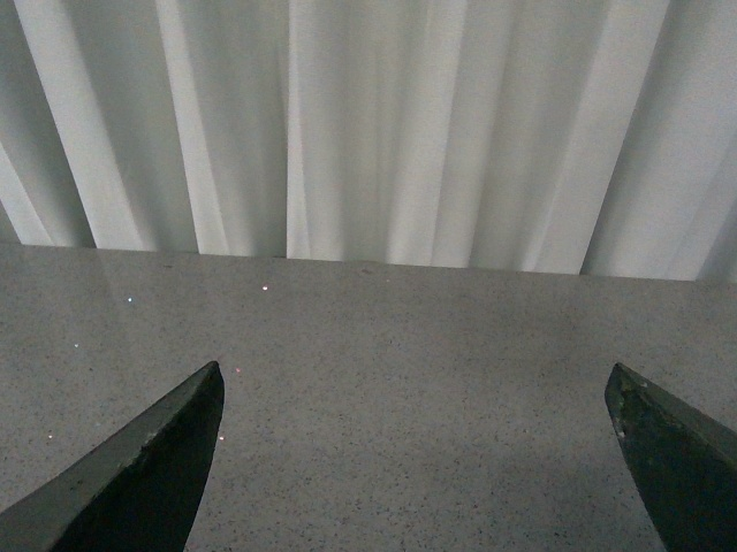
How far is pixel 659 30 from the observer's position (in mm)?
483

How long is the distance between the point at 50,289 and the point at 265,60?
402 millimetres

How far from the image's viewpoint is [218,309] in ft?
1.84

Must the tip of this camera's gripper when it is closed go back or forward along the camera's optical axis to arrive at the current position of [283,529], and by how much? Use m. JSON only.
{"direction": "forward", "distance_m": 0.230}

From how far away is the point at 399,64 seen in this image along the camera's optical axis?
536mm

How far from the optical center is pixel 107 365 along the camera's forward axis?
1.547 ft

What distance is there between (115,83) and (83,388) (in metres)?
0.36

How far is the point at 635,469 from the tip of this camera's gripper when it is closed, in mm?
48

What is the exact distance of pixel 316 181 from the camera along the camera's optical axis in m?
0.60

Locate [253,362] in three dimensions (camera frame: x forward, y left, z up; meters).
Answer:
(0.482, 0.120, -0.084)

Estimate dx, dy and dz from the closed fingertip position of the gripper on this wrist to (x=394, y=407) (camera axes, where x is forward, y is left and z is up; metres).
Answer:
(0.334, -0.016, -0.097)

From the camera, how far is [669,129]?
0.55 m

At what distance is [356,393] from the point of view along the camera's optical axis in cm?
45.0

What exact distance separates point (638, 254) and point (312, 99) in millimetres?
493

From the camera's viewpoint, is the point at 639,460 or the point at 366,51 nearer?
the point at 639,460

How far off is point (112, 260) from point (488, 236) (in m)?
0.54

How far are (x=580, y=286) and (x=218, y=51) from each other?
55.1 centimetres

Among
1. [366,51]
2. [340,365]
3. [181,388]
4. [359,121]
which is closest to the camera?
[181,388]

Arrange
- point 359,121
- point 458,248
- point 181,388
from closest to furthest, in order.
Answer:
point 181,388 → point 359,121 → point 458,248

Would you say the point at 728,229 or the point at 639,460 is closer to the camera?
the point at 639,460

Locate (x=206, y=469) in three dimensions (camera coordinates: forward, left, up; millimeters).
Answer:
(91, 32, -37)

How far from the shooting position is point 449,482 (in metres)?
0.37

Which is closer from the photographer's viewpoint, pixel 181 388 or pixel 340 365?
pixel 181 388

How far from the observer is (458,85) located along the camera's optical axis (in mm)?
521

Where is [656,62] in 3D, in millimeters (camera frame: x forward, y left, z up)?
(518, -329, 251)

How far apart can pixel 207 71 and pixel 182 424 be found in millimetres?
536

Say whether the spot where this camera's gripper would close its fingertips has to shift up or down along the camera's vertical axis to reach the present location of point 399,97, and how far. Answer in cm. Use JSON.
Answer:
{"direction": "up", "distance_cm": 24.6}
